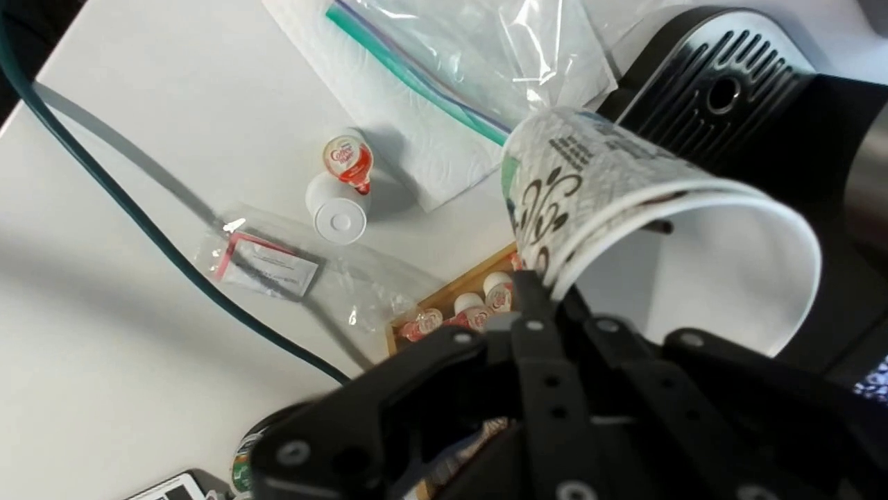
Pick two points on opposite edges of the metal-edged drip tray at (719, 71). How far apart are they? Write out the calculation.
Actual size ≈ 11.6 cm
Edges: (653, 38), (760, 130)
Apparent size = √((760 − 653)² + (130 − 38)²) = 141 px
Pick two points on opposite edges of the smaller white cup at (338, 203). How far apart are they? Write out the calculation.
Actual size ≈ 4.1 cm
Edges: (321, 236), (348, 185)
Apparent size = √((348 − 321)² + (236 − 185)²) = 58 px
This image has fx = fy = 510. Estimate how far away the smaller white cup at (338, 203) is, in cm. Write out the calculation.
Depth = focal length × actual size / apparent size = 510 × 4.1 / 58 = 36.1 cm
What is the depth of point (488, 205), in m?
0.43
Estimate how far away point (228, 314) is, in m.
0.42
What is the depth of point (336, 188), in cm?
36.4
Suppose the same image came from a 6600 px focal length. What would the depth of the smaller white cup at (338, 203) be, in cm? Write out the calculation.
Depth = focal length × actual size / apparent size = 6600 × 4.1 / 58 = 466.6 cm
